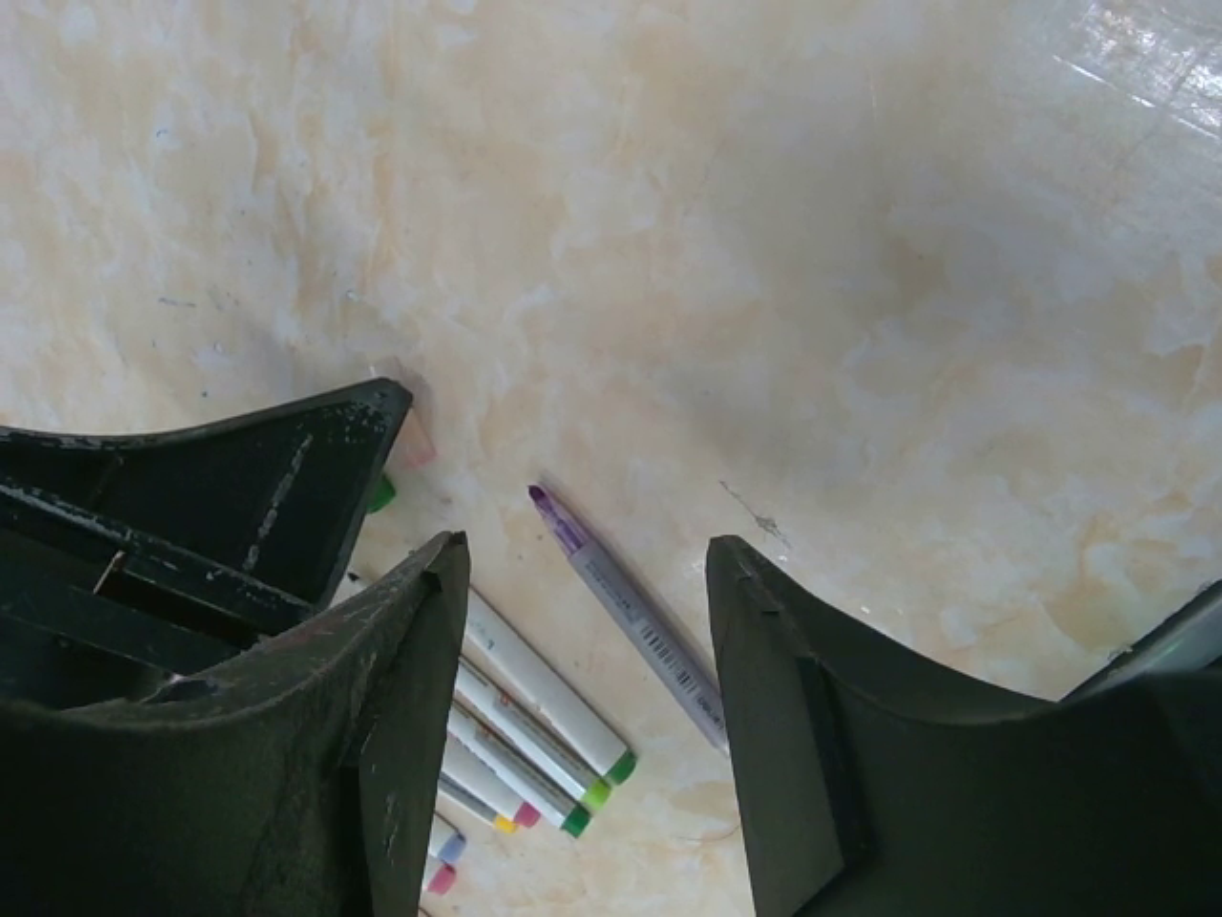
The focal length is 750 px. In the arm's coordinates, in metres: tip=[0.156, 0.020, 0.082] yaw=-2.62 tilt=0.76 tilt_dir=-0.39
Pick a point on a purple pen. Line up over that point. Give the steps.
Purple pen: pixel (638, 619)
Going straight down, the gripper lands at: (732, 468)
Error right in the picture ≈ -0.025 m
Error up in the picture ≈ -0.051 m
Picture right, in the arm's axes = (cos(yaw), sin(yaw)) = (cos(-2.62), sin(-2.62)) = (-0.867, -0.498)
Picture up, in the arm's axes = (-sin(yaw), cos(yaw)) = (0.498, -0.867)
Move = error right × picture right + error up × picture up = -0.025 × (-0.867, -0.498) + (-0.051) × (0.498, -0.867) = (-0.004, 0.057) m
Goal = tip + move = (0.156, 0.020) + (-0.004, 0.057) = (0.152, 0.077) m
Length of the move = √((-0.004)² + 0.057²) = 0.057 m
Lined up to begin with (within 0.02 m)? 0.057 ≥ 0.02, so no
